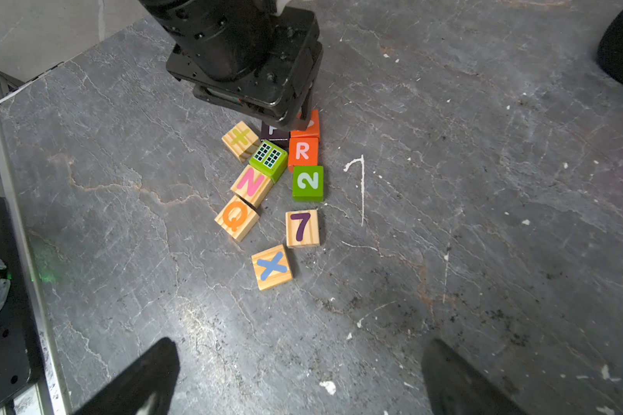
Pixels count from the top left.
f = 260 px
Operator: With respect to the orange block at (303,147), what is the relative position of the green cube at (308,174) along the camera's left/right, up/down and forward/back axes?
Robot: 0.5 cm right / 2.6 cm down / 1.0 cm back
Operator: Can you confirm whether the orange block at (303,147) is wider than 1.3 cm?
Robot: yes
Operator: For grasp planning: is the width of the green cube at (308,174) more than 6 cm?
Robot: no
